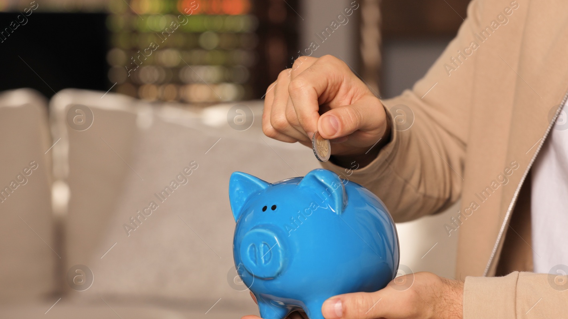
Tell me the distance from the viewpoint to the blue piggy bank at (x=309, y=241).
About 69.0 cm.
